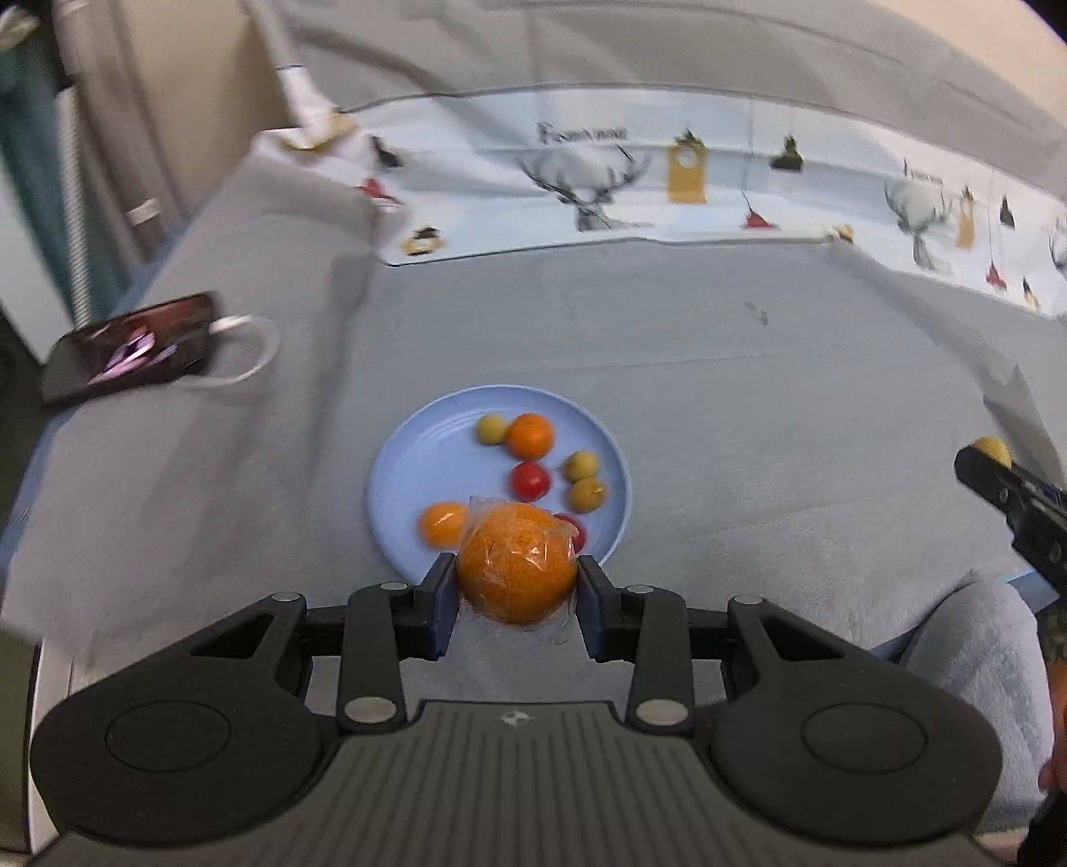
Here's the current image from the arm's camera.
Ranked by vertical place in the image, with rank 1 nearest the top edge, which of the black phone at 165,341 or the yellow-green fruit at 587,495 has the higher-numbered rank?
Answer: the yellow-green fruit
If you moved straight from the lens to each object at the same pace, which trip, to the black phone at 165,341 or the orange fruit at 517,570, would be quicker?
Answer: the orange fruit
Rotate this image 180 degrees: would the black phone at 165,341 then appear higher than the orange fruit at 517,570?
Answer: no
If the yellow-green fruit at 587,495 were exchanged with the black phone at 165,341, would the yellow-green fruit at 587,495 have to travel leftward in the camera's view?
Answer: yes
To crop away whatever lies beyond the orange fruit at 517,570, on the side opposite the black phone at 165,341, which edge of the image would you trim, right or left?
Answer: right
In a camera frame with z pointing forward, is the z-offset from the black phone at 165,341 to the orange fruit at 517,570 negative or positive?
Answer: negative
